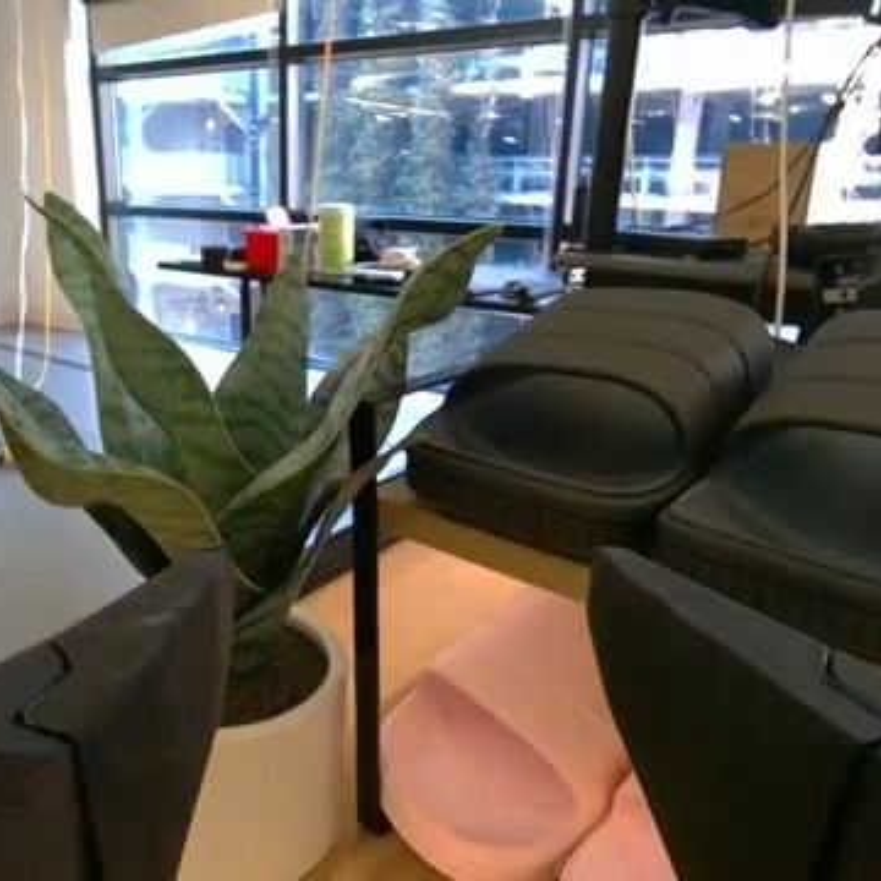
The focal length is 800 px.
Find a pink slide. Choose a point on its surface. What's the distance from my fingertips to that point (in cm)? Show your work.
Where the fingertips would meet: pixel (419, 587), depth ≈ 11.0 cm
Pink slide: pixel (502, 754), depth ≈ 33.4 cm
Ahead = object depth − fingertip depth = 33.4 − 11.0 = 22.4 cm
Right of the fingertips ≈ 5.6 cm
Down from the fingertips ≈ 11.1 cm
Total distance = √(ahead² + right² + down²) = √(22.4² + 5.6² + 11.1²) = 25.6 cm
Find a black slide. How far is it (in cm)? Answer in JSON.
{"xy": [578, 427], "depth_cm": 24.8}
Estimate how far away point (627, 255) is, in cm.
122.4
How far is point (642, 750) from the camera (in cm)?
9.0
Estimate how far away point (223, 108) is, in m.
4.20
